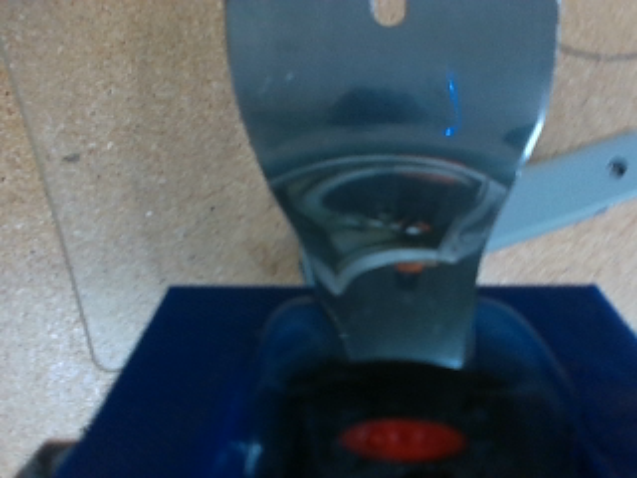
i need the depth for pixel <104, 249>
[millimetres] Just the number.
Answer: 259
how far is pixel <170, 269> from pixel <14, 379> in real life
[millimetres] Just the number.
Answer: 76
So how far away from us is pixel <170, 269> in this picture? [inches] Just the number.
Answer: 10.3
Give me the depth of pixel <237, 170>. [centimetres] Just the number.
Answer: 26.7
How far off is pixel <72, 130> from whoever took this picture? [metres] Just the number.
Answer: 0.262
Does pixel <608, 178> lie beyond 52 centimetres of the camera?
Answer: No
